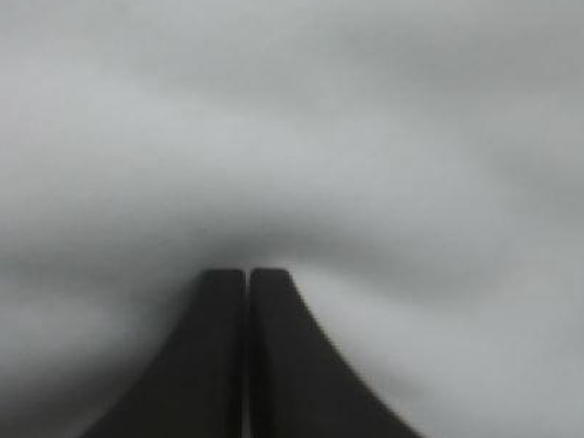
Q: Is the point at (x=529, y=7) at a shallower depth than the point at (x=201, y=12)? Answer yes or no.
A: No
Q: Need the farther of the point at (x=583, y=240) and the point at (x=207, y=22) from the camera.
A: Looks like the point at (x=583, y=240).
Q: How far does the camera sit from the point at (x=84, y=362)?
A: It's 4.4 in away.
